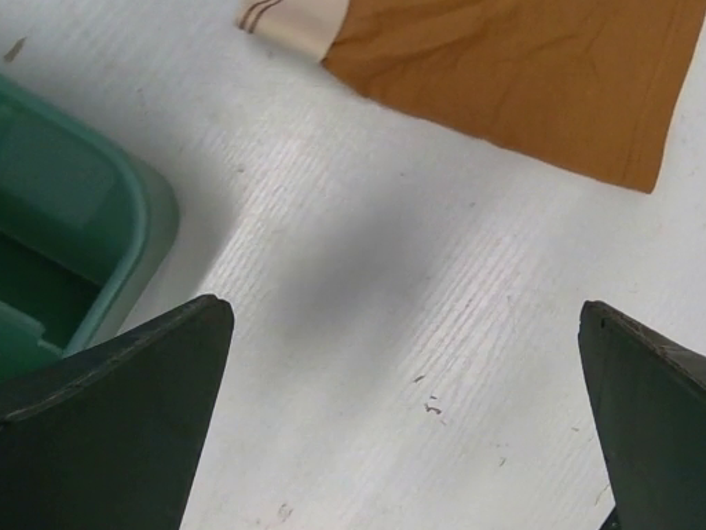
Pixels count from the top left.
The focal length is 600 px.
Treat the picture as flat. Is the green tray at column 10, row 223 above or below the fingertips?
above

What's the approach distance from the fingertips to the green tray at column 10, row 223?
about 8.1 cm

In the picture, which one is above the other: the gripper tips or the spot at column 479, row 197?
the spot at column 479, row 197

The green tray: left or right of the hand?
left

